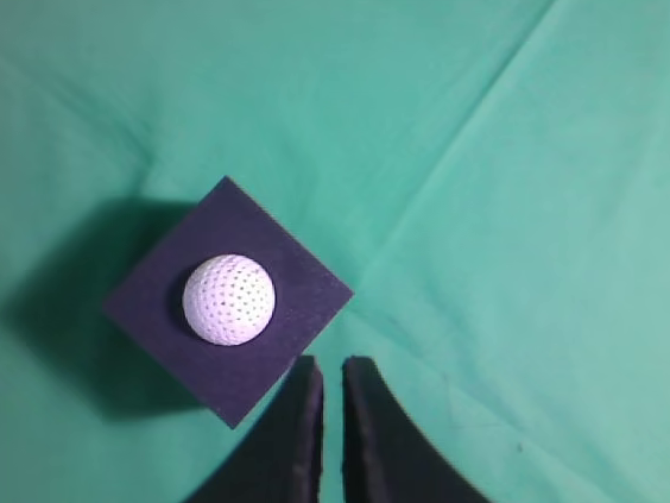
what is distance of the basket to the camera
not visible
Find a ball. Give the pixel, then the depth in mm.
(228, 300), 257 mm
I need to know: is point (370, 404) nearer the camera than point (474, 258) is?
yep
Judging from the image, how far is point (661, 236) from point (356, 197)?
195 mm
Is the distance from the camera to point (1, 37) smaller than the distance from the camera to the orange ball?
orange ball not visible
